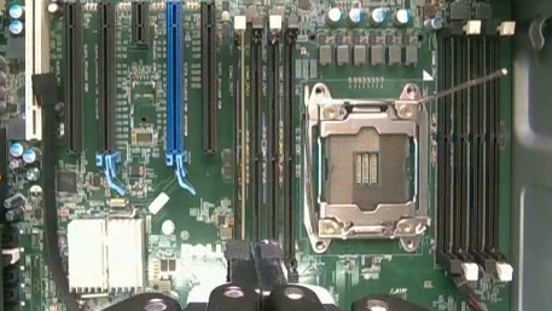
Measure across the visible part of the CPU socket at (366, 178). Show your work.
True span ≈ 8.3 cm
Opposite edges: (366, 99), (366, 237)
Span in pixels = 237 − 99 = 138 px
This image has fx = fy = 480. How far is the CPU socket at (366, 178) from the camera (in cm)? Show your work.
Distance = focal length × true span / span in pixels = 480 × 8.3 / 138 = 28.9 cm
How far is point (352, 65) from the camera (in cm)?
29.1
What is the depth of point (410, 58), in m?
0.28
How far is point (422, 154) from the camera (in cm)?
29.1
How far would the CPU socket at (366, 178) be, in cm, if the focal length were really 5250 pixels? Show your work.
Distance = focal length × true span / span in pixels = 5250 × 8.3 / 138 = 315.8 cm
